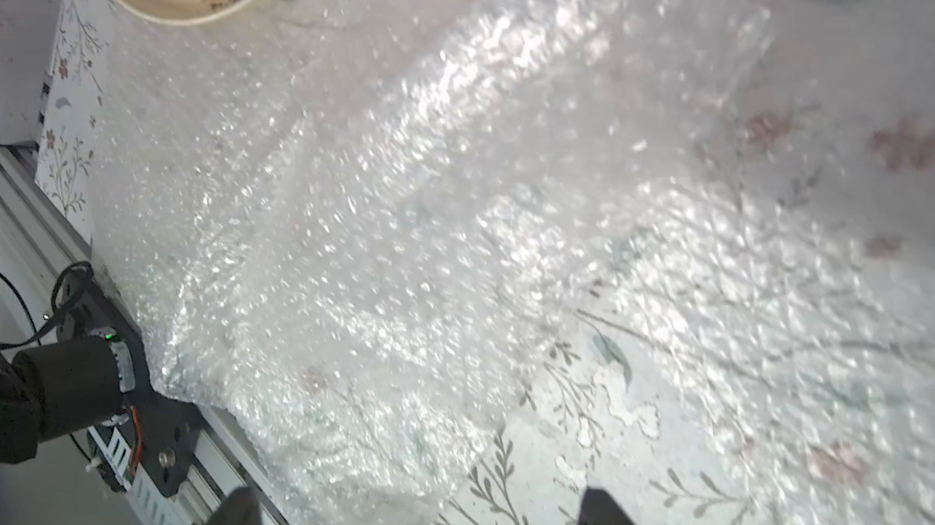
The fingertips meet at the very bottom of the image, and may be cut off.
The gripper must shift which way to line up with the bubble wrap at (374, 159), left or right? left
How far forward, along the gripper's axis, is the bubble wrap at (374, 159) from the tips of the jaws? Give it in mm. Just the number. 192
